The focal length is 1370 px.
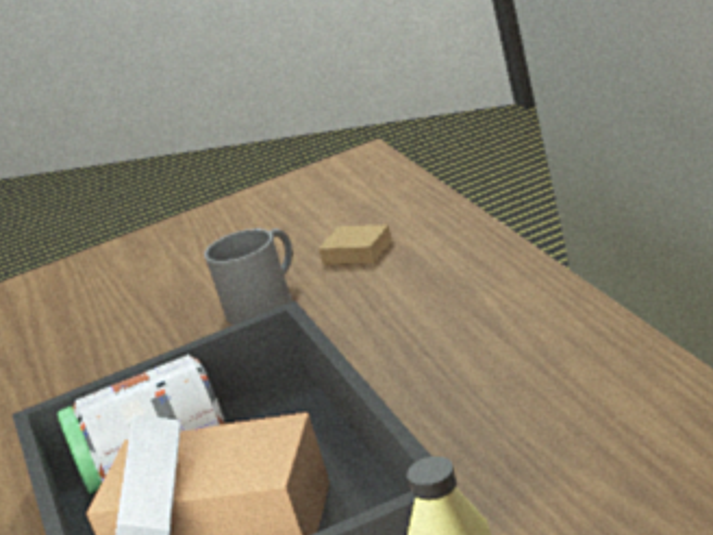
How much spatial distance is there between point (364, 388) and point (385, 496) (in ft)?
0.315

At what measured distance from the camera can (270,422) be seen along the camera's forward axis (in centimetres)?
117.0

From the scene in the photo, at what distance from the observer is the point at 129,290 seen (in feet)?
5.587

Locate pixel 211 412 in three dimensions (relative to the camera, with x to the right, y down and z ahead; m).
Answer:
(-0.133, 0.133, 1.255)

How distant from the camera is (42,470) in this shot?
1.201 m

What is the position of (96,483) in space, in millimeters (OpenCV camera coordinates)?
(-239, 199, 1247)

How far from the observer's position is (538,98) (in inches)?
79.72

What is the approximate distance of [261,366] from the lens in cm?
137.6

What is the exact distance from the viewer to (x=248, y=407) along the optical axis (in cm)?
135.7

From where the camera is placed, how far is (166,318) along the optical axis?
1601 millimetres

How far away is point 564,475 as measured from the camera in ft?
3.706

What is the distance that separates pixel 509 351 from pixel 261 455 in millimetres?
315

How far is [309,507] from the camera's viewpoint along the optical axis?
3.706 ft

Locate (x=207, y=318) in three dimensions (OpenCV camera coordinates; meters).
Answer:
(-0.172, 0.059, 1.572)
